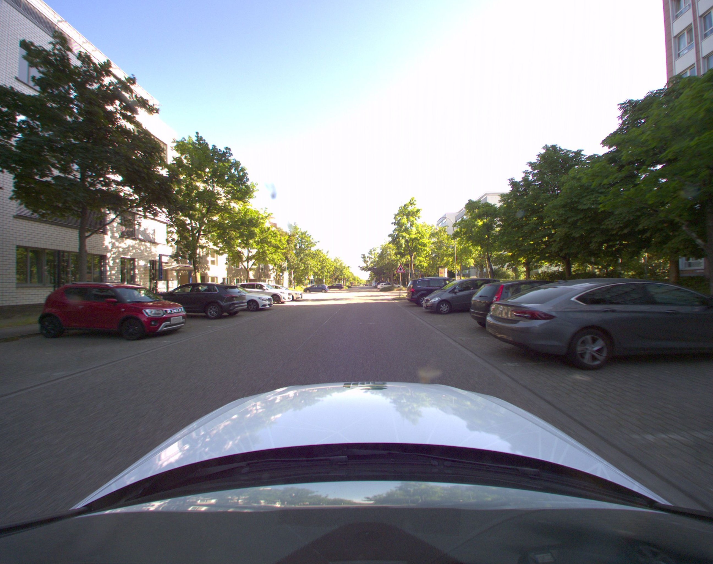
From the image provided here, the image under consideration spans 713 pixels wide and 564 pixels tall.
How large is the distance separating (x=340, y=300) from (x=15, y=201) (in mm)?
19256

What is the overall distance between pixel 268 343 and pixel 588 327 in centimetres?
685

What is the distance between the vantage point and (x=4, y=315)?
1073 centimetres

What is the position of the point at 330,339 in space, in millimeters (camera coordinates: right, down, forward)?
(-855, 1583, 7284)

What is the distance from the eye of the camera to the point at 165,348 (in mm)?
6717

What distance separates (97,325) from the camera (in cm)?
762

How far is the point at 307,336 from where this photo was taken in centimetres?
759

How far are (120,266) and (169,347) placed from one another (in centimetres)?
1778

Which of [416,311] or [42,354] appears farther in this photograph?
[416,311]

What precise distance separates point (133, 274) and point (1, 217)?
7.91 metres

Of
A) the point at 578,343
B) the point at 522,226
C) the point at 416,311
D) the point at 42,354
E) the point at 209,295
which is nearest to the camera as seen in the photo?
the point at 578,343

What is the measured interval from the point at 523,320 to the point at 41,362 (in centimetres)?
963

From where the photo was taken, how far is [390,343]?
6.73 metres

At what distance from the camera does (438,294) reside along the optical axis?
12.5 meters

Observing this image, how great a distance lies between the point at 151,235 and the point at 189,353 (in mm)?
21811

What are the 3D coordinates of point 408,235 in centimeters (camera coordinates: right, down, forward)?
(428, -404, 2455)

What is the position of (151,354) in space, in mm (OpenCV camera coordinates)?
(-4761, 1668, 6064)

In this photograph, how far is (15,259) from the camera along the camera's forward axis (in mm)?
13464

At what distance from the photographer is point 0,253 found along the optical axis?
12946mm

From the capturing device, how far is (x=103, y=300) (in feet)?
26.6

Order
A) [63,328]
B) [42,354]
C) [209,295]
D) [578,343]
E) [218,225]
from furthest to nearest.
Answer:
1. [218,225]
2. [209,295]
3. [63,328]
4. [42,354]
5. [578,343]

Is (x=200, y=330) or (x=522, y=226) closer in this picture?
(x=200, y=330)
